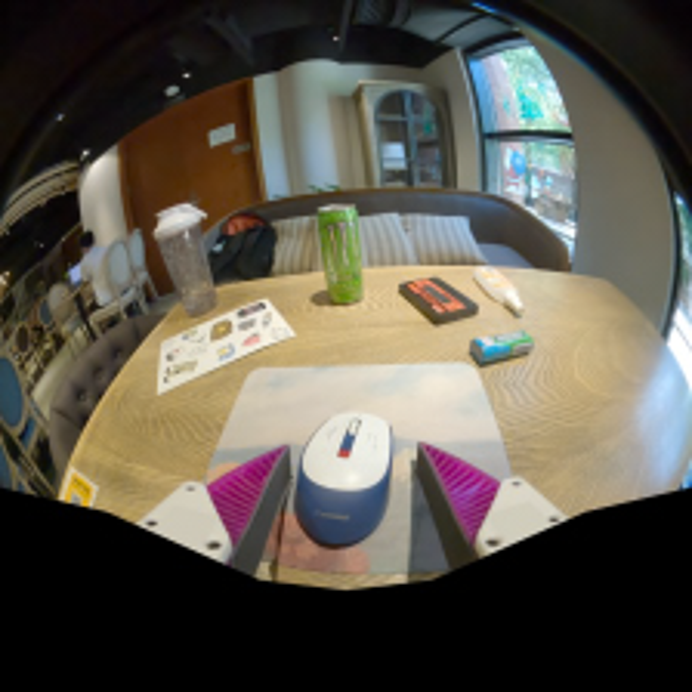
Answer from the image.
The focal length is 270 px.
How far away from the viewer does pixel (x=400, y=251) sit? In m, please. 1.096 m
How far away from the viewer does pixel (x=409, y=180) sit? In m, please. 2.125 m
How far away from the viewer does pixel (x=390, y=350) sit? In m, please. 0.319 m
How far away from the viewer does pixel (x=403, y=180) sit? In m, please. 2.121 m
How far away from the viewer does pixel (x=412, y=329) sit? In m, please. 0.350 m
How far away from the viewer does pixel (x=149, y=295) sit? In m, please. 2.785 m
